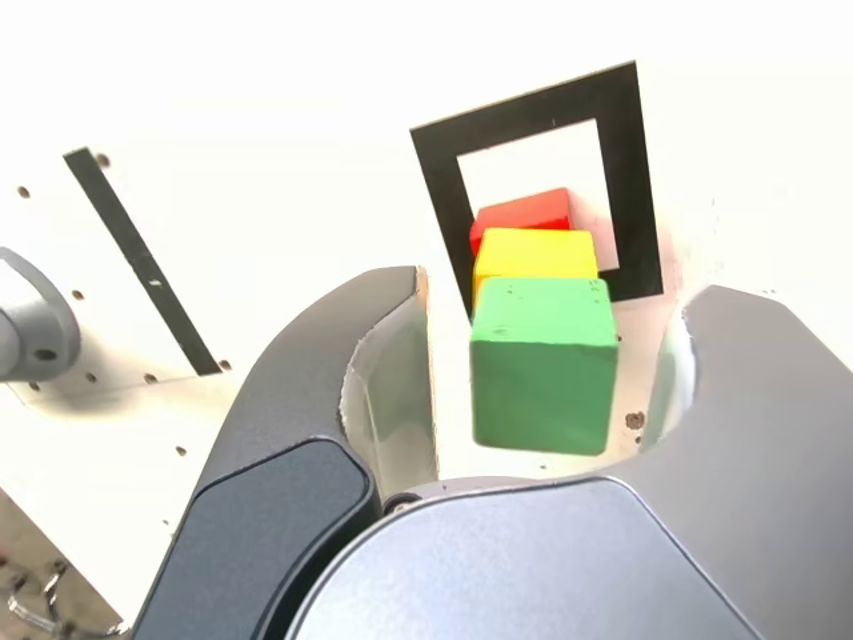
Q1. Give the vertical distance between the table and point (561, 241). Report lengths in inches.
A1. About 2.0 inches

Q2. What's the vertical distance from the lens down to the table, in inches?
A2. About 9.5 inches

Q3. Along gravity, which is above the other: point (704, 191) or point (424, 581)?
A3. Point (424, 581)

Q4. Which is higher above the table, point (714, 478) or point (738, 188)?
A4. Point (714, 478)

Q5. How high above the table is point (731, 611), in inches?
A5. About 8.2 inches

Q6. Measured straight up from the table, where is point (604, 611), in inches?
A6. About 8.3 inches

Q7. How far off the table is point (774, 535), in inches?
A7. About 7.9 inches

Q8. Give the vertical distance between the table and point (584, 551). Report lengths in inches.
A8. About 8.1 inches

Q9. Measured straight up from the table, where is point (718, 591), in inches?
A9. About 8.1 inches

